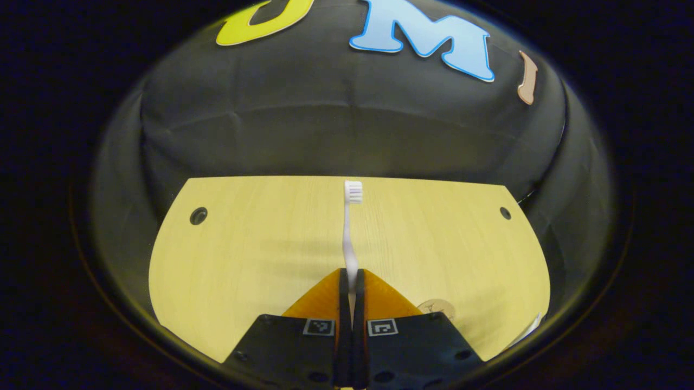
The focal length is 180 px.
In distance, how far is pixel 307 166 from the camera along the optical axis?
21.00 inches

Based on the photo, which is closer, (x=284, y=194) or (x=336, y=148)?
(x=284, y=194)

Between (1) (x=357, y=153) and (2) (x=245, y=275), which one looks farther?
(1) (x=357, y=153)

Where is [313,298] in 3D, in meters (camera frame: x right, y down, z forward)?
(-0.023, 0.077, 0.094)

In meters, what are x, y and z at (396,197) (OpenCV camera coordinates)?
(0.133, 0.002, 0.460)

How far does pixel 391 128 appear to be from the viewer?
444 mm

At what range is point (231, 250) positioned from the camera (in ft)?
0.971

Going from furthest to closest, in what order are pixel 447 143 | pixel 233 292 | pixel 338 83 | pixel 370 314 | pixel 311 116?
1. pixel 447 143
2. pixel 311 116
3. pixel 338 83
4. pixel 233 292
5. pixel 370 314

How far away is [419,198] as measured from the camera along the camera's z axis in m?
0.467

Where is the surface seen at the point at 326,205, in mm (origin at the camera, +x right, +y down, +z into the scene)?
(-52, 23, 420)

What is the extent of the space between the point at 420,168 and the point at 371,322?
0.567m

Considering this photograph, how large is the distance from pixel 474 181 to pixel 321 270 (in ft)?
2.345

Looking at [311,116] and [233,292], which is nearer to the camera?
[233,292]

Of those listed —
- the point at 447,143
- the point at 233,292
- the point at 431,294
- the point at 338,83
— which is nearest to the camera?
the point at 233,292

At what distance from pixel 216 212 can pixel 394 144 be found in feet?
1.806

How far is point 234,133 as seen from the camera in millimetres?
430

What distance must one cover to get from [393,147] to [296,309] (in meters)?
0.509

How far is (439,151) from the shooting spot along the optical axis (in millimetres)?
498

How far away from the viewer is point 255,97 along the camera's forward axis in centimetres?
36.0

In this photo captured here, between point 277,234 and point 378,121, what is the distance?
418 mm

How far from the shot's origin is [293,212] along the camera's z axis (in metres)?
0.392

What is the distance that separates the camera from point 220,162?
49.4 cm

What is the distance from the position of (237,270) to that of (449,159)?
0.717 metres
